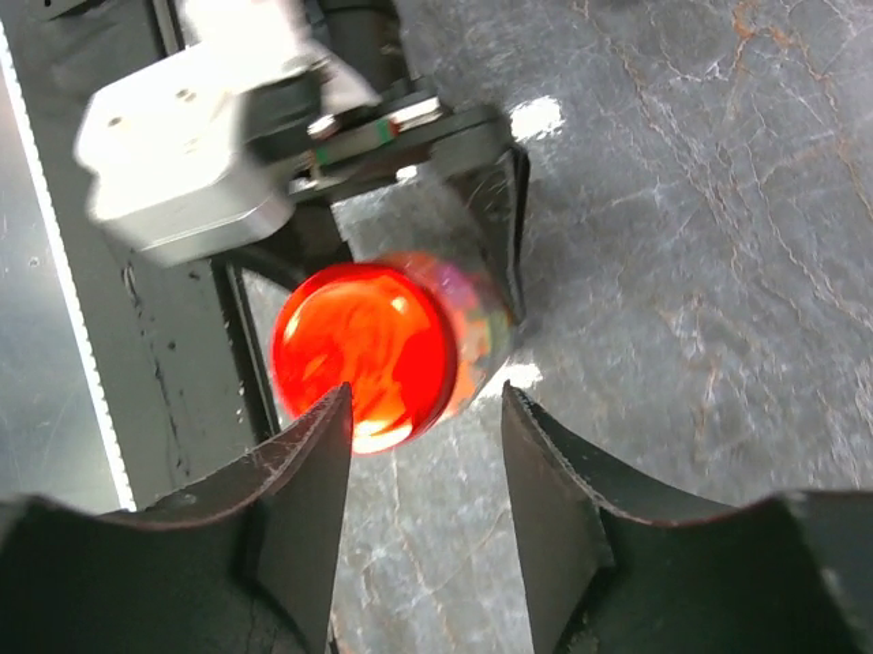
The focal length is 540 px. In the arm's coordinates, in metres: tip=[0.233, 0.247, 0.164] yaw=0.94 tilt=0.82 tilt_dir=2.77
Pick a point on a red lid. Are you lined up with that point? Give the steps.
Red lid: pixel (362, 326)
Where the gripper would land if it went straight down: (444, 389)
Gap right in the image: about -0.026 m
Gap up in the image: about 0.021 m
Image right, in the arm's axes = (cos(yaw), sin(yaw)) = (cos(0.94), sin(0.94)) = (0.590, 0.808)
Image up, in the arm's axes = (-sin(yaw), cos(yaw)) = (-0.808, 0.590)
Move = gap right * image right + gap up * image up = -0.026 * (0.590, 0.808) + 0.021 * (-0.808, 0.590) = (-0.032, -0.009) m
New position = tip + move = (0.233, 0.247) + (-0.032, -0.009) = (0.201, 0.238) m
Distance to move = sqrt((-0.032)^2 + (-0.009)^2) = 0.033 m
Lined up (within 0.02 m)? 0.033 >= 0.02, so no
